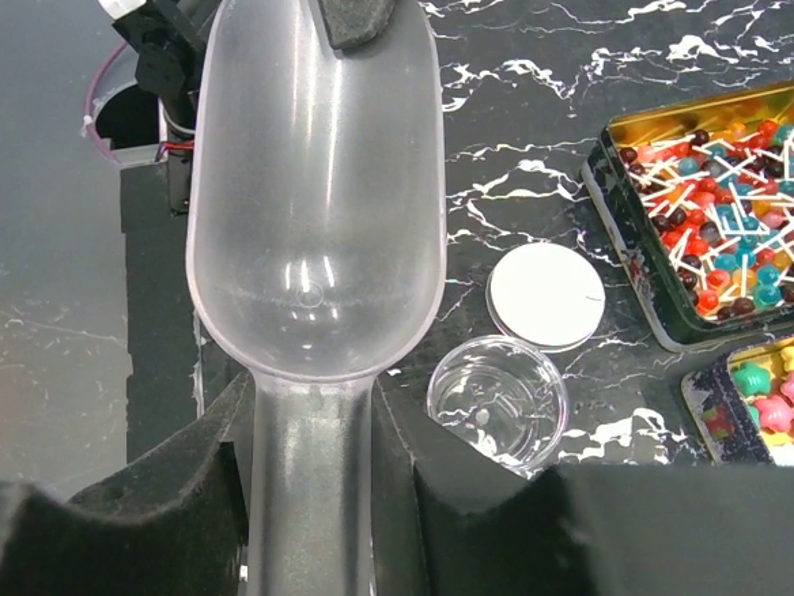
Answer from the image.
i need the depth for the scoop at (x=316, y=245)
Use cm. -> approx. 14.7 centimeters
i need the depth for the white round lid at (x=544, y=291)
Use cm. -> approx. 43.1 centimeters
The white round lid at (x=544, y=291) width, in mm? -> approx. 83 millimeters
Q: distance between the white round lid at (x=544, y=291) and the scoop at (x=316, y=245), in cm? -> approx. 32.7 centimeters
